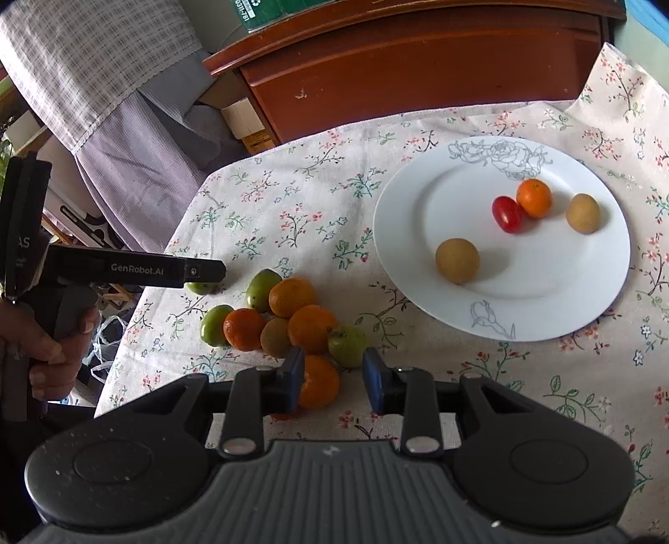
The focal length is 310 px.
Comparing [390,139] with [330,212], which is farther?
[390,139]

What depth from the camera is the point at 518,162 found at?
0.737 ft

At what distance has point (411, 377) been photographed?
0.293 ft

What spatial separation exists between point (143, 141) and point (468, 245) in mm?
565

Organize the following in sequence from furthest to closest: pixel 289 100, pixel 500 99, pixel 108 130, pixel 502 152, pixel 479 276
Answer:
pixel 108 130 → pixel 289 100 → pixel 500 99 → pixel 502 152 → pixel 479 276

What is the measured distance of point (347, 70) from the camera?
28.6 cm

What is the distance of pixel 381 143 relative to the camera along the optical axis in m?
0.309

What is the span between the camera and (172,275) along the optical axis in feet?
0.625

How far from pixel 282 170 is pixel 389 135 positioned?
0.136 metres

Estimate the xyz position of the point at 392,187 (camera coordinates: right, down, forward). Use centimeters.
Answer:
(5.3, -7.9, 25.1)

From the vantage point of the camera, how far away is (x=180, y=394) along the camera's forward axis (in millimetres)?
78

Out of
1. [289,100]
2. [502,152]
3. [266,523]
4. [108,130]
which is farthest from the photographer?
[108,130]

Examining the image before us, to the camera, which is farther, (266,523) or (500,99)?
(500,99)

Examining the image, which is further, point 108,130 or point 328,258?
point 108,130

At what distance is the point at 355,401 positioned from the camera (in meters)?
0.177

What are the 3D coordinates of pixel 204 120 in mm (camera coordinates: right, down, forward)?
(-230, -296, 486)

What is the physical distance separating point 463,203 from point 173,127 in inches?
19.82

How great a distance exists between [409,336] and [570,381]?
0.105 metres

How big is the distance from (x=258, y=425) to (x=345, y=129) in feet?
1.185

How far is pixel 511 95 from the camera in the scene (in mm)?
258

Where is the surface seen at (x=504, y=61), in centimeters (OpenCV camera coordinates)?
(18.4, -23.1, 22.7)

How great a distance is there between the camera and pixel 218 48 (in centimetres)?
60.4

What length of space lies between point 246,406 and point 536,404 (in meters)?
0.075
